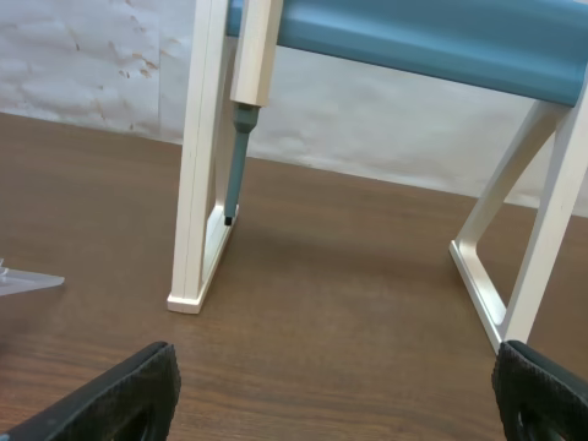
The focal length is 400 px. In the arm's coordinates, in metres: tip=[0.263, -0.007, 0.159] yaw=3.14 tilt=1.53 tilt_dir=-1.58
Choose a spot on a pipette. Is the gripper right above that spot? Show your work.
Pipette: at (246, 75)
Where the gripper would land: below the picture
Offset right in the picture ~ -0.064 m
Offset up in the picture ~ 0.197 m
Picture right, in the arm's axes = (cos(yaw), sin(yaw)) = (cos(3.14), sin(3.14)) = (-1.000, 0.002)
Picture up, in the arm's axes = (-sin(yaw), cos(yaw)) = (-0.002, -1.000)
Move = offset right * picture right + offset up * picture up = -0.064 * (-1.000, 0.002) + 0.197 * (-0.002, -1.000) = (0.064, -0.197) m
Target = tip + move = (0.263, -0.007) + (0.064, -0.197) = (0.327, -0.204) m
Length of the move = sqrt(0.064**2 + (-0.197)**2) = 0.207 m
Lined up (within 0.02 m)? 0.207 >= 0.02, so no
